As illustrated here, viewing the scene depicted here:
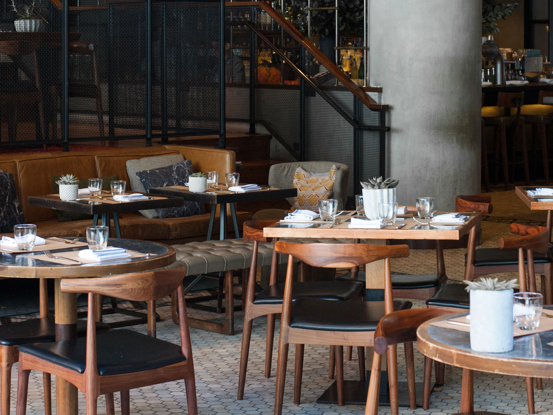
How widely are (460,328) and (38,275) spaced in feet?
5.14

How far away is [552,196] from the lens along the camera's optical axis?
5.31m

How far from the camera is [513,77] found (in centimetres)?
1240

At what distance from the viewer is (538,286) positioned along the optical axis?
258 inches

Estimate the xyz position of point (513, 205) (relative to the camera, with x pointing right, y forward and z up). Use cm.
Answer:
(262, 1047, 2)

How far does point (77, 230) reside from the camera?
6326 millimetres

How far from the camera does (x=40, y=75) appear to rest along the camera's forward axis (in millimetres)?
7297

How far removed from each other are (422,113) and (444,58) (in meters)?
0.52

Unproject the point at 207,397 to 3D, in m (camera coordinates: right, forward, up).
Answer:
(-0.31, 4.23, -0.84)

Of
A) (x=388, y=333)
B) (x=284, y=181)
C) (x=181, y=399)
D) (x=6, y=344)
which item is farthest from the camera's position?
(x=284, y=181)

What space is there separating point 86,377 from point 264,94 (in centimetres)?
685

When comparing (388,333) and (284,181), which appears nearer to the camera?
(388,333)

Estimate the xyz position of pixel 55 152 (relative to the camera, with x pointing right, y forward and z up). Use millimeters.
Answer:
(-1659, 7151, 413)

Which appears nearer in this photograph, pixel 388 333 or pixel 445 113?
pixel 388 333

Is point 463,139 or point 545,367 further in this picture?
point 463,139

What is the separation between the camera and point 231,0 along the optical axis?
34.7 feet

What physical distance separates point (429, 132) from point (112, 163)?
2867 mm

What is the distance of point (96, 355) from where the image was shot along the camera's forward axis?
10.3 feet

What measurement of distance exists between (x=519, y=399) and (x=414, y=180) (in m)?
4.54

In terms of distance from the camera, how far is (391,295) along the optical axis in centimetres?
366

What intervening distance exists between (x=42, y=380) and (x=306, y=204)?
10.3ft

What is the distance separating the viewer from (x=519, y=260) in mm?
4170

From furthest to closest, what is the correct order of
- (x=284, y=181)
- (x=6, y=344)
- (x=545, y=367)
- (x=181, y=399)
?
(x=284, y=181), (x=181, y=399), (x=6, y=344), (x=545, y=367)
